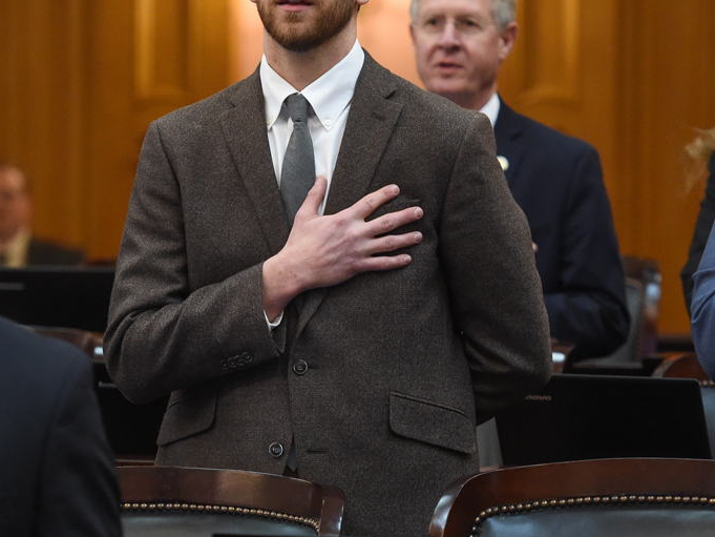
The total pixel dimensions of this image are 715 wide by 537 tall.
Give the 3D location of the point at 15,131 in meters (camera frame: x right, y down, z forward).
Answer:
(-1.55, -0.62, 15.10)

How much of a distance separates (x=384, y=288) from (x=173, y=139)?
1.75 feet

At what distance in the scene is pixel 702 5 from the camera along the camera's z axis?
14382 millimetres

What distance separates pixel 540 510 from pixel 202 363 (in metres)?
0.75

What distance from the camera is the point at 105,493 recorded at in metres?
3.89

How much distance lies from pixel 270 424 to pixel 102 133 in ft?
32.1

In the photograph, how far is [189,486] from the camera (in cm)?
489

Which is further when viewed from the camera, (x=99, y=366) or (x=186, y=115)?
(x=99, y=366)

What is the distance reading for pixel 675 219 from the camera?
14339 millimetres

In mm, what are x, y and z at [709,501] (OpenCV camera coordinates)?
(489, 324, 4650)

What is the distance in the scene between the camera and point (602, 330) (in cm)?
783

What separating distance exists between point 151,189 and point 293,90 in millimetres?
289

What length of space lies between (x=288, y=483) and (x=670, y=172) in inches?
382

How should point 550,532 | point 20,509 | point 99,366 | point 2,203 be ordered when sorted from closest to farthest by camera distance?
point 20,509 → point 550,532 → point 99,366 → point 2,203

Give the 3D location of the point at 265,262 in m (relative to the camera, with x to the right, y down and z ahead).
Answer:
(-0.15, -0.01, 5.24)

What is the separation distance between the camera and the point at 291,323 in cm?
532

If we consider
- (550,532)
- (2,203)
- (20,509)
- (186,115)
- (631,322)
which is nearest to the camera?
(20,509)

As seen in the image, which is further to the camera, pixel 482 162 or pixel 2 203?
pixel 2 203

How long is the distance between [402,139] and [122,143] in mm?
9592

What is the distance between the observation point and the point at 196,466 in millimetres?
5394

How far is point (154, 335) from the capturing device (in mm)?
5266

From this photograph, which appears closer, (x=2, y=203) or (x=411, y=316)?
(x=411, y=316)

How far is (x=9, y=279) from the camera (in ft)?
27.4
